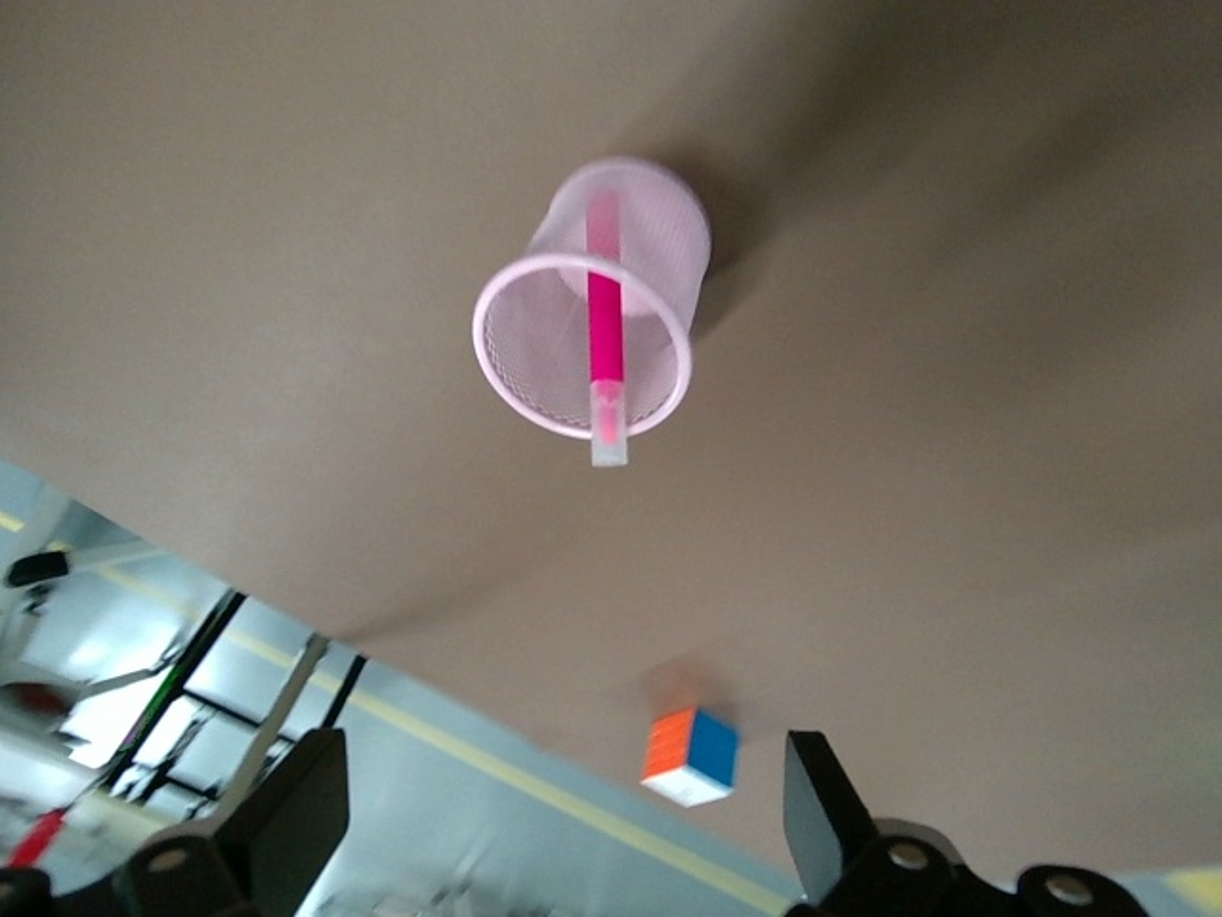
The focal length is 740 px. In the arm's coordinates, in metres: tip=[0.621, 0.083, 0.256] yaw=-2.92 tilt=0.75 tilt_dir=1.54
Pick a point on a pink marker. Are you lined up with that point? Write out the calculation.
Pink marker: at (608, 419)
Going straight down, the gripper lands at: (681, 327)
Gap right in the image ≈ -0.028 m
Gap up in the image ≈ -0.047 m
Image right, in the arm's axes = (cos(yaw), sin(yaw)) = (cos(-2.92), sin(-2.92)) = (-0.976, -0.220)
Image up, in the arm's axes = (-sin(yaw), cos(yaw)) = (0.220, -0.976)
Move = gap right · image right + gap up · image up = -0.028 · (-0.976, -0.220) + (-0.047) · (0.220, -0.976) = (0.017, 0.052) m
Goal = tip + move = (0.621, 0.083) + (0.017, 0.052) = (0.638, 0.135) m
Length of the move = √(0.017² + 0.052²) = 0.055 m
Lined up (within 0.02 m)? 0.055 ≥ 0.02, so no
